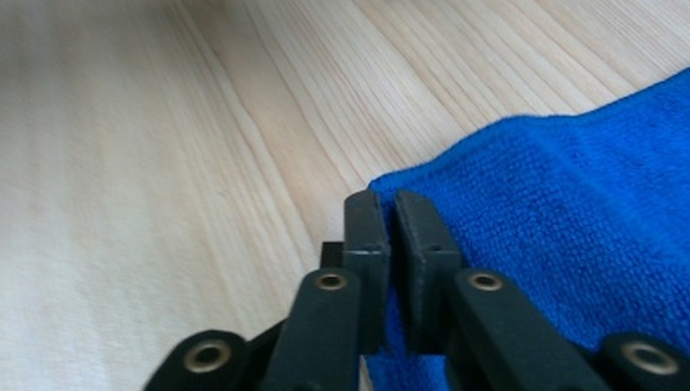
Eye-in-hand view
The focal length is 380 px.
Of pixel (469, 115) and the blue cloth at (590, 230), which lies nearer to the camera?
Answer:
blue cloth at (590, 230)
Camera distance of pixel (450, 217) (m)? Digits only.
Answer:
0.101
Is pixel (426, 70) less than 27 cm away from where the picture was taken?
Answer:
Yes.
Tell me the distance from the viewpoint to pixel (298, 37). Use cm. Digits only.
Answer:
15.9
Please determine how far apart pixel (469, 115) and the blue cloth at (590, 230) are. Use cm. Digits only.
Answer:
6.4
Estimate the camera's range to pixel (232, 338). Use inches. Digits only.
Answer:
2.3
